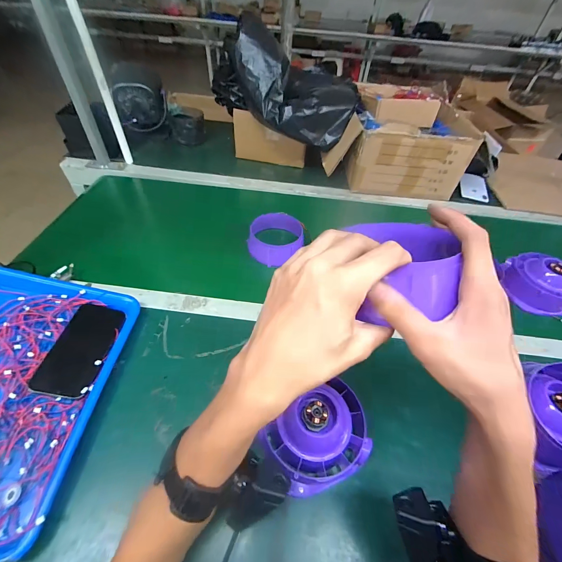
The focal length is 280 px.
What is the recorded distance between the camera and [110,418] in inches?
14.71

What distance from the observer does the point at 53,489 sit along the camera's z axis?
317 millimetres

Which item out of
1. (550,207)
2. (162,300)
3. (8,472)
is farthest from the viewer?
(550,207)

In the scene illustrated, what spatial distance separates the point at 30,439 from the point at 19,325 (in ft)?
0.549

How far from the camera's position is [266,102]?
27.00 inches

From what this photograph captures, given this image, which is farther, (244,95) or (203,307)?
(244,95)

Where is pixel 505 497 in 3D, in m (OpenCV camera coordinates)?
(0.155, 0.149, 0.194)

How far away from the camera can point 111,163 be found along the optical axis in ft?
2.666

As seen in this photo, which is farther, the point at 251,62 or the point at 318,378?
the point at 251,62

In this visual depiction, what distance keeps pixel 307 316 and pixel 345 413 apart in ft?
0.805

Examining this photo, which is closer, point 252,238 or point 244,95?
point 252,238

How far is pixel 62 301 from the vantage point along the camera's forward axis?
0.460 m

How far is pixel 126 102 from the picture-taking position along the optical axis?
85.0cm

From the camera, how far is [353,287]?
17.6 centimetres

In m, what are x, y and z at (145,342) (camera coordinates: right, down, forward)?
(-0.219, 0.099, 0.455)

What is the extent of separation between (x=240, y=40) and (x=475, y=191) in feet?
2.429

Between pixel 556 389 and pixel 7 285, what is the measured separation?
82.7cm

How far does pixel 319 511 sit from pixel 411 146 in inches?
29.36

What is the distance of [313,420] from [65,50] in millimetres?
898

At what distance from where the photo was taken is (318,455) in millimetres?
334

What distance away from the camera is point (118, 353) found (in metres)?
0.427

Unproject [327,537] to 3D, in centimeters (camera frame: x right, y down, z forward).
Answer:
(5.2, 28.8, 31.7)

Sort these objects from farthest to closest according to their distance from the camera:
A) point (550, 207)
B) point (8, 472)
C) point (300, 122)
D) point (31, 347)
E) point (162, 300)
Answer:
point (550, 207), point (300, 122), point (162, 300), point (31, 347), point (8, 472)
